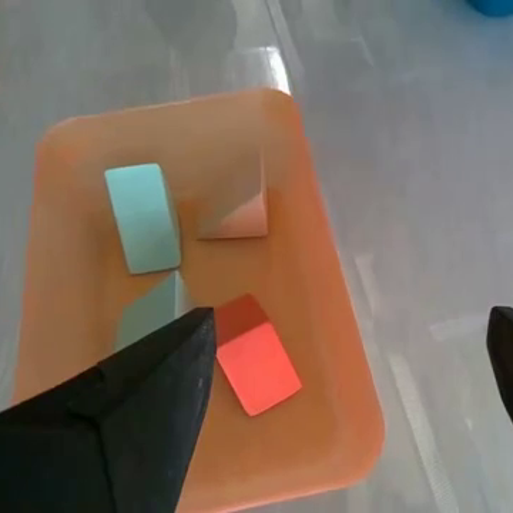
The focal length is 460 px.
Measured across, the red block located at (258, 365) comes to 3.0 centimeters.
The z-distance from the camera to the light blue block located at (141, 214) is 24.6 centimeters.
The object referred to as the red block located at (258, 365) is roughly 5.6 centimeters long.
